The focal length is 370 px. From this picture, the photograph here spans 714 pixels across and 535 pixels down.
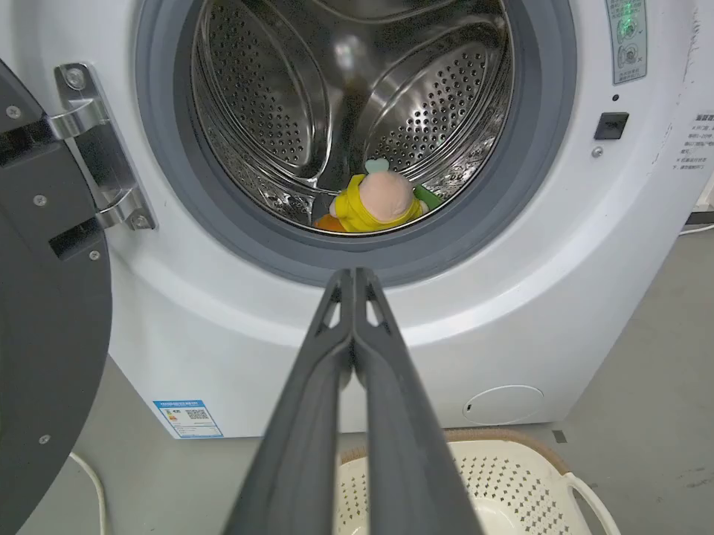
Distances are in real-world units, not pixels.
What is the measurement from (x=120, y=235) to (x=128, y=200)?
46 millimetres

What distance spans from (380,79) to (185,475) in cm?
71.6

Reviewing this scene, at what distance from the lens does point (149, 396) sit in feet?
1.60

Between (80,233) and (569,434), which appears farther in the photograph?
(569,434)

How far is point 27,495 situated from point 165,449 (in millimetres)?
317

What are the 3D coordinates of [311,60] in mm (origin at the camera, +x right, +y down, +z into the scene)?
(-79, -345, 591)

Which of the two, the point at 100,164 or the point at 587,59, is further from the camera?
the point at 100,164

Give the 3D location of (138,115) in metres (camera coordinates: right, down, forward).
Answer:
(-0.172, -0.120, 0.279)

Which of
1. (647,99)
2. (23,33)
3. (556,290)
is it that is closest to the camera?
(23,33)

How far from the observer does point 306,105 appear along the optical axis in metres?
0.64

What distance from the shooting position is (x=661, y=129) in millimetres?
276

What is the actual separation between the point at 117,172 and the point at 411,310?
1.034 feet

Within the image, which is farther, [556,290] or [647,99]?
[556,290]

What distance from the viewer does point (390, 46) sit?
23.07 inches

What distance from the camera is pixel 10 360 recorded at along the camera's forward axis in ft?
0.82

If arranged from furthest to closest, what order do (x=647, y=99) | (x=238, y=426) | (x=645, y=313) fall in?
(x=645, y=313) > (x=238, y=426) > (x=647, y=99)

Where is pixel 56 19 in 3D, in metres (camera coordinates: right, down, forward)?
(-0.207, -0.171, 0.235)

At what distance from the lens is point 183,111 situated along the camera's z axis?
29.1 centimetres

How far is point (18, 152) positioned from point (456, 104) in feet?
2.02

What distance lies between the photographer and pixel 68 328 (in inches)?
11.13

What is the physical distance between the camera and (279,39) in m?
0.57

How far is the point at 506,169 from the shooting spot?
33.2 centimetres

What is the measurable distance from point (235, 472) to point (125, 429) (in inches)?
8.52
